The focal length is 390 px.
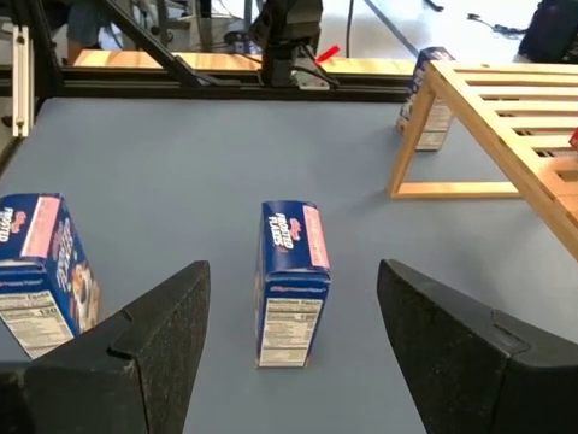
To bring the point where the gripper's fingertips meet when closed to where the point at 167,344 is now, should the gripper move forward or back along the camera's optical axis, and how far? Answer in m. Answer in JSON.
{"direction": "back", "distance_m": 0.038}

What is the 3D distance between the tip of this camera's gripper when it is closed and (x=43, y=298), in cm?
21.2

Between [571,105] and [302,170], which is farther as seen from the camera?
[302,170]

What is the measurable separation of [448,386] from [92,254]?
1.261 ft

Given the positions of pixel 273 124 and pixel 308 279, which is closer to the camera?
pixel 308 279

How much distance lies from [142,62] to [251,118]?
0.236 m

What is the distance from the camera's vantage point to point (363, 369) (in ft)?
1.099

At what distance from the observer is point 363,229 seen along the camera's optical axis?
454 millimetres

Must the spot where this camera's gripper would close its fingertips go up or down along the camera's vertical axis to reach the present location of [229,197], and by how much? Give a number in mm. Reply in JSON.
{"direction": "up", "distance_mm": 42}

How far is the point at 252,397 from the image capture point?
307 mm

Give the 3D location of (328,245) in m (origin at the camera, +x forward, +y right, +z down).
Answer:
(0.431, 0.042, 0.031)

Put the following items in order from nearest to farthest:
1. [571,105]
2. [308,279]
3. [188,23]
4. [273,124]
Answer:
1. [308,279]
2. [571,105]
3. [273,124]
4. [188,23]

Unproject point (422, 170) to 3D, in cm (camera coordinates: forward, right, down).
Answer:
(54.9, 18.2, -6.4)

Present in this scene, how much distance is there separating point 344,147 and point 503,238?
234 millimetres

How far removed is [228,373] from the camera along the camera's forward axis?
318 millimetres

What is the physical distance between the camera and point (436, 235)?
0.461 metres

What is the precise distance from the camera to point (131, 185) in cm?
46.3

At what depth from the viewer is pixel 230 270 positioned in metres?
0.391

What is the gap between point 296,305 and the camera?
26.0 cm

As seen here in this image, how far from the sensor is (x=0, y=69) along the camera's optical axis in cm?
57.6

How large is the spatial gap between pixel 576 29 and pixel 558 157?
10.869 ft

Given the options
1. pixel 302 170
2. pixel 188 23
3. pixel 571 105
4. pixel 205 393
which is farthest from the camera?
pixel 188 23

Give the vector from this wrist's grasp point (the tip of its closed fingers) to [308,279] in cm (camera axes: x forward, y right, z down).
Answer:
(13.4, 0.8, 2.1)

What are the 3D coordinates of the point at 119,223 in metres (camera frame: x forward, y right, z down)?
(0.417, -0.186, 0.007)

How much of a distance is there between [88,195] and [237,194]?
17.4 cm

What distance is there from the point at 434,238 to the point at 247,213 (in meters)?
0.216

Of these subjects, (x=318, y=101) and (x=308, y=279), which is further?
(x=318, y=101)
